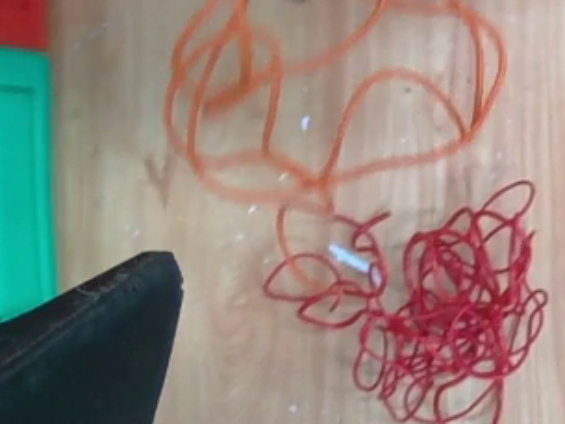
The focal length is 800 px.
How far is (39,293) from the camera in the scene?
1.130 ft

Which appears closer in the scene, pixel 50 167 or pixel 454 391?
pixel 50 167

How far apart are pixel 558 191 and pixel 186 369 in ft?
0.642

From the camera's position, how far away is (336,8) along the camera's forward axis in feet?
1.222

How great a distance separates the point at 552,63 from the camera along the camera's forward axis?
14.71 inches

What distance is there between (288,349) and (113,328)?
263mm

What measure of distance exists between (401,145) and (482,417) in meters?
0.138

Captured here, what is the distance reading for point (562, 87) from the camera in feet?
1.228

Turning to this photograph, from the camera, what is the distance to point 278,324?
38.1cm

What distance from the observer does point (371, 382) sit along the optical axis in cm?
38.2

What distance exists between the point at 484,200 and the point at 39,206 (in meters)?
0.197

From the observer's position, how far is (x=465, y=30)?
1.223 feet

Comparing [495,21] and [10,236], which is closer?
[10,236]

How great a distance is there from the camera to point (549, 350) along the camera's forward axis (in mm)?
381

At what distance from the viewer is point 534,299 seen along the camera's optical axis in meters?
0.379

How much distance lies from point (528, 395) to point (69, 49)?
270 mm

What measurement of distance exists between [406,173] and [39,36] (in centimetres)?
16.9

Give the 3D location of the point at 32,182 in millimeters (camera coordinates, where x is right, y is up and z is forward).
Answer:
(-99, 12, 342)

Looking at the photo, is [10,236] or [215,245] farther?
[215,245]

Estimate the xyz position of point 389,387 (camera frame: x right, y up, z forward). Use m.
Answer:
(0.052, -0.083, 0.381)

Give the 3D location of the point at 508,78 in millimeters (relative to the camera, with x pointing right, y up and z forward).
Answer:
(109, 65, 374)
